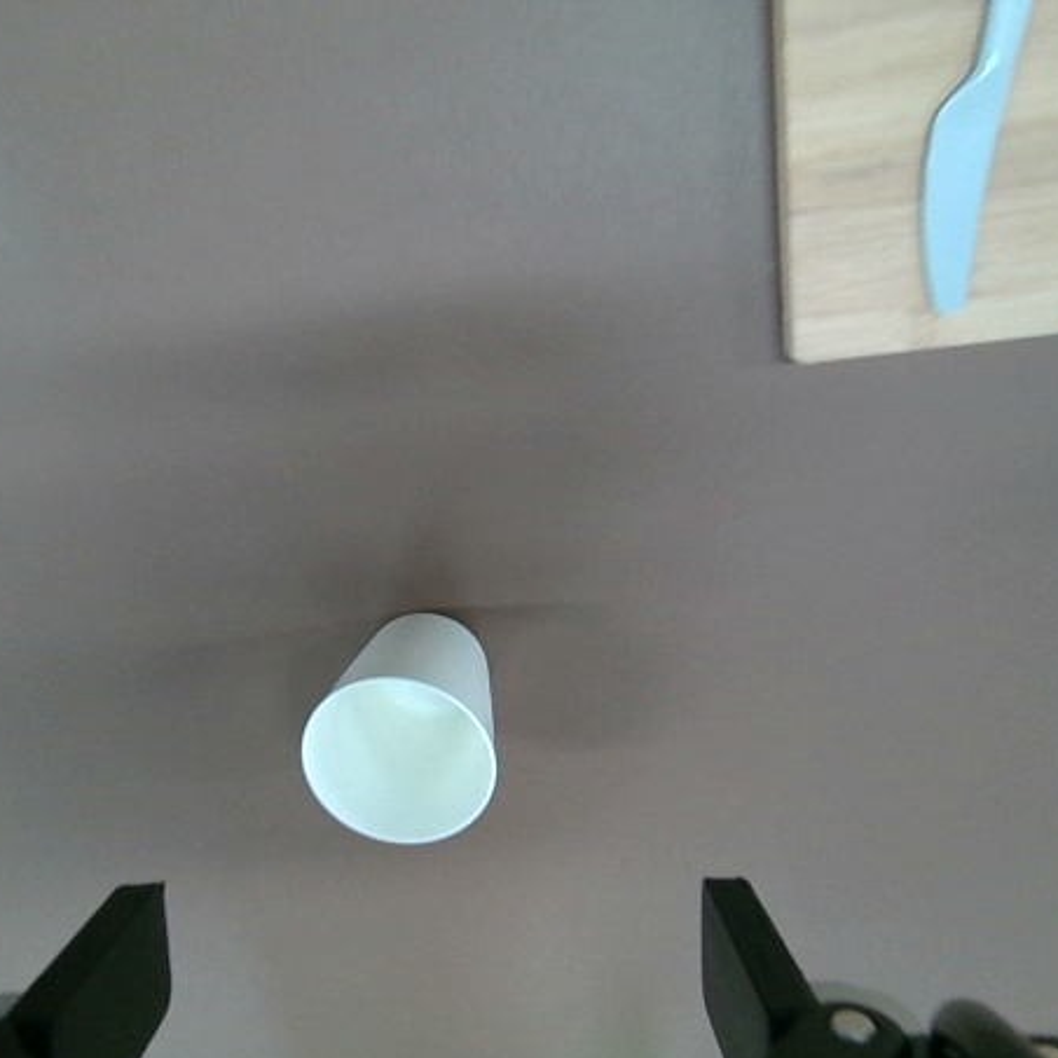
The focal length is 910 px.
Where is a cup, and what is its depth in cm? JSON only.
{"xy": [382, 778], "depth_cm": 37.2}
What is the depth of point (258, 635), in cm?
42.3
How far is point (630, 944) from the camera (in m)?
0.48
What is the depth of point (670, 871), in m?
0.46
